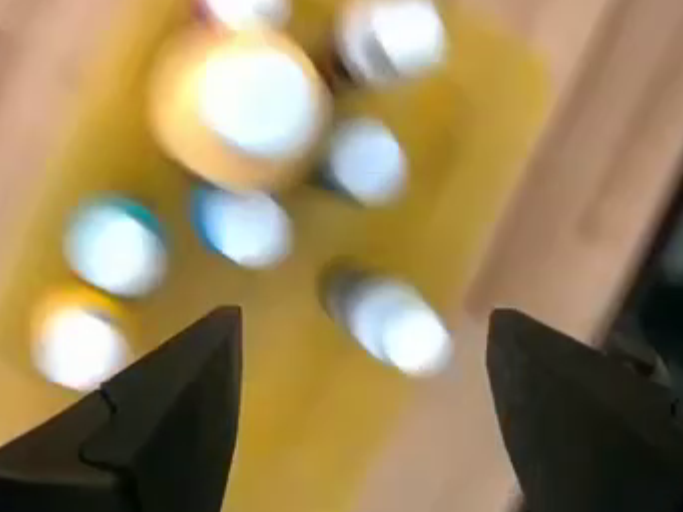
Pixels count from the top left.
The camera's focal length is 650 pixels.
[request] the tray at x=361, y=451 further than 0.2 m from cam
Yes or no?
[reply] yes
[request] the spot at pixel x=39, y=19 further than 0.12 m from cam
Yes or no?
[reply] yes
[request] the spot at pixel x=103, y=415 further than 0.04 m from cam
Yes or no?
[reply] yes
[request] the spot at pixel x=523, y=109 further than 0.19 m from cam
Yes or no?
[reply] yes
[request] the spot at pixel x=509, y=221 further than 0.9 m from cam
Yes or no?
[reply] no
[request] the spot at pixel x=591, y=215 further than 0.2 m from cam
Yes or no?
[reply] yes
